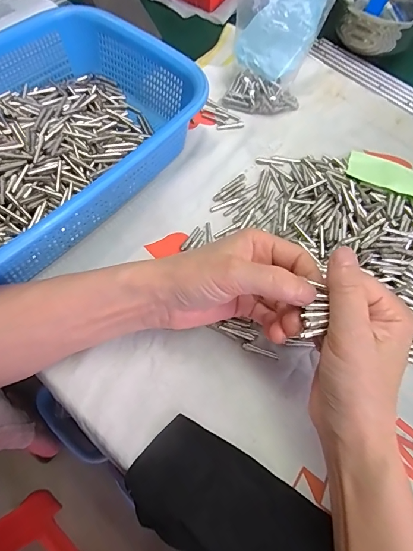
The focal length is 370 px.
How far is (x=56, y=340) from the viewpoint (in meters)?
0.25

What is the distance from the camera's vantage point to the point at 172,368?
0.937 feet

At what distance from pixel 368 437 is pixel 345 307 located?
6.8cm

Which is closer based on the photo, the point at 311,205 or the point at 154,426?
the point at 154,426

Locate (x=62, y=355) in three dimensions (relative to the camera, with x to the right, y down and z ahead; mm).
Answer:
(-105, 58, 270)

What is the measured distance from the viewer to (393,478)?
0.20 metres

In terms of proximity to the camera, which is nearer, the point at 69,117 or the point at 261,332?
the point at 261,332

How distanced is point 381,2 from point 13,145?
450 mm

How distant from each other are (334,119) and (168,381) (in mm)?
335

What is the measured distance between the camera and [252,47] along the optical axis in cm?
38.3

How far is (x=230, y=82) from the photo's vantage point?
16.48 inches

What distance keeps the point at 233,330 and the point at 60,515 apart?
32.69 inches

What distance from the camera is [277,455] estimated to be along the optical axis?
263 mm

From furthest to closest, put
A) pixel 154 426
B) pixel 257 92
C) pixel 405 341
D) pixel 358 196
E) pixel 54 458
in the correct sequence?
pixel 54 458 → pixel 257 92 → pixel 358 196 → pixel 154 426 → pixel 405 341

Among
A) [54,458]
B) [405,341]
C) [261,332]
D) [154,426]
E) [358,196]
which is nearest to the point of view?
[405,341]

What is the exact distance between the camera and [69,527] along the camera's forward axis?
85.1cm

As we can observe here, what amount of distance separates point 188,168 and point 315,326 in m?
0.22

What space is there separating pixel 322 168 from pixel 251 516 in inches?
11.86

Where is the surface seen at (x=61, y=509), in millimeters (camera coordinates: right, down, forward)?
(-335, 538, 866)

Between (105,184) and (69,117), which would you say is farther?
(69,117)

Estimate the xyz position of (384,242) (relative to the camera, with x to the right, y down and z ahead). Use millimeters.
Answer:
(152, -28, 325)

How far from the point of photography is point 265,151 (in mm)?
390

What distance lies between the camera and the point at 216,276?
221mm
